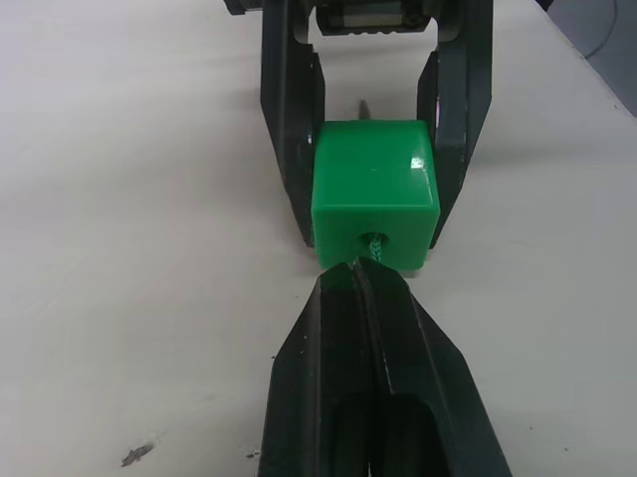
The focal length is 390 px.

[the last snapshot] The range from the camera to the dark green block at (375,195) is 3.6 inches.
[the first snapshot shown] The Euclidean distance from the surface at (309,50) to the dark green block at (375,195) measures 1.8 inches.
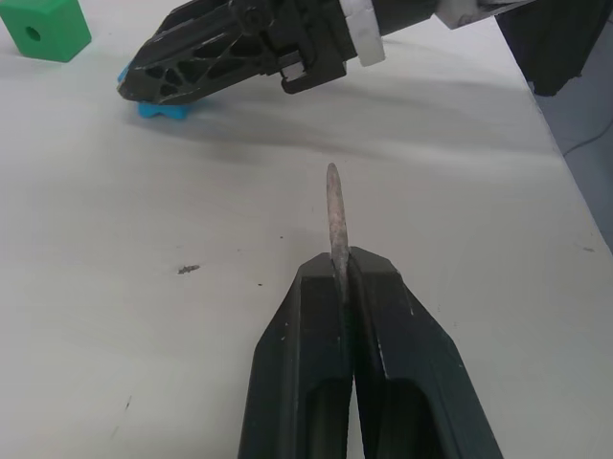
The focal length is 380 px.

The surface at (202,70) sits 5.9 inches from the camera.
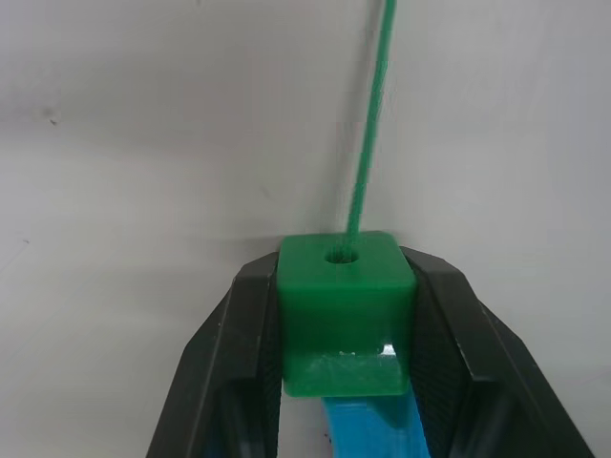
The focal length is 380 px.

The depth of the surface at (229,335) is 2.5 inches.
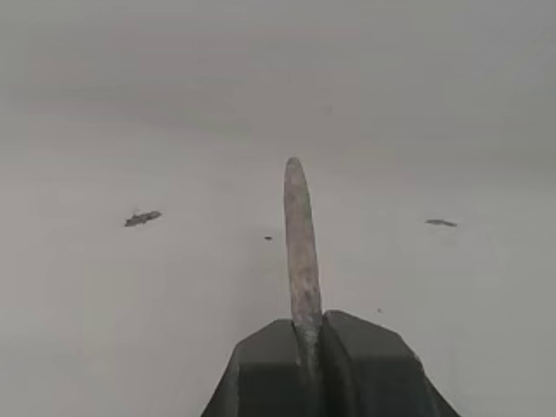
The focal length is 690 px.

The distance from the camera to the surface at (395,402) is 2.7 inches.
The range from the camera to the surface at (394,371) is 2.9 inches.
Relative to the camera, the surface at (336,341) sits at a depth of 3.3 inches.
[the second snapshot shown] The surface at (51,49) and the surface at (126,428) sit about 8.4 inches from each other.
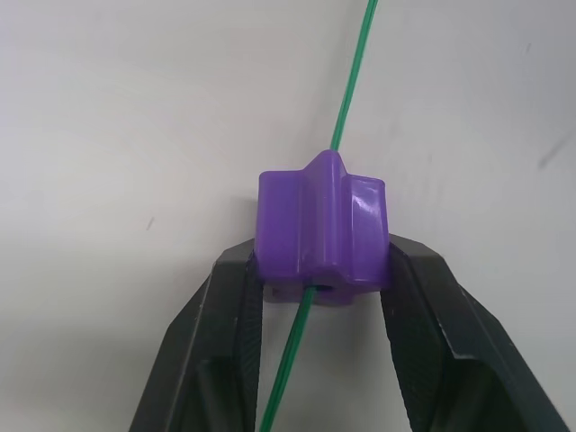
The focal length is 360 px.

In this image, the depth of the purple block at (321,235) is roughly 3.0 inches.
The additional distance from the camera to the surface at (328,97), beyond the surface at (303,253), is 1.6 inches.
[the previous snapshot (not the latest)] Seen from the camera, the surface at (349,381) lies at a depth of 2.9 inches.
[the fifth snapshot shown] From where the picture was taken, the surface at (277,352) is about 3.5 inches away.
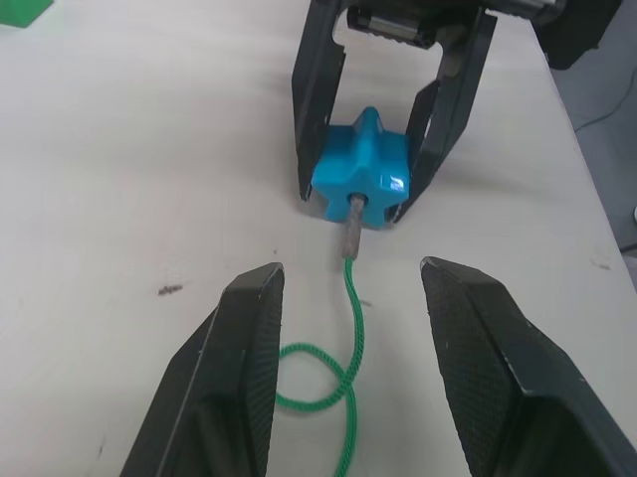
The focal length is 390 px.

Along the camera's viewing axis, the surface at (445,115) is 5.1 inches out.
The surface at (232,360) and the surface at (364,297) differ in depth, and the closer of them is the surface at (232,360).
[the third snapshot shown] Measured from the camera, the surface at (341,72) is 3.2 inches away.
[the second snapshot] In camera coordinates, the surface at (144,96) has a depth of 6.4 inches.
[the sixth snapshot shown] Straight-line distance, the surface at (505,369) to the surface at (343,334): 2.6 inches.
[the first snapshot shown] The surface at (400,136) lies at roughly 4.0 inches from the camera.
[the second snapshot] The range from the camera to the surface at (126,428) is 3.9 inches.
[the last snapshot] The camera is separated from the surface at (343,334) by 4.7 inches.
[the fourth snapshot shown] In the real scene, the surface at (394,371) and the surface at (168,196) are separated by 3.1 inches, point to point.
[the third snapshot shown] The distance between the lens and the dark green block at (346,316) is 3.0 inches.
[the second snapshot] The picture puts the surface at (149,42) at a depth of 6.1 inches.
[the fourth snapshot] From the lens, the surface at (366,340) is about 3.3 inches away.
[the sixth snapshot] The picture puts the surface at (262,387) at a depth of 2.7 inches.
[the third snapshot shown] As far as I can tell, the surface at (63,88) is 3.3 inches from the camera.
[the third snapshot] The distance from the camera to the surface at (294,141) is 3.5 inches.
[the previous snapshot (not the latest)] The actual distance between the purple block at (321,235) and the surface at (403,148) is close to 2.2 inches.
